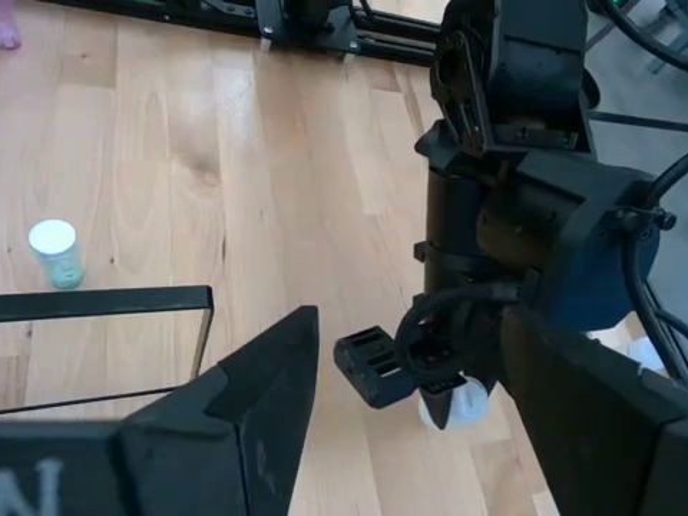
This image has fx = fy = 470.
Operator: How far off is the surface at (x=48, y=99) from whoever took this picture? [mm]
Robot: about 429 millimetres
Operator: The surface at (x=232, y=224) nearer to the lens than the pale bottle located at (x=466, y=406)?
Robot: no
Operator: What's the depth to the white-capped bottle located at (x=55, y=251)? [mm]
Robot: about 307 millimetres
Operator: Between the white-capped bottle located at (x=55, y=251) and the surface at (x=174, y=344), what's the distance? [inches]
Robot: about 4.2 inches
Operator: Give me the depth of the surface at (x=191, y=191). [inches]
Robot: about 17.0 inches
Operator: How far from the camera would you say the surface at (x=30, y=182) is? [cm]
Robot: about 38.7 centimetres
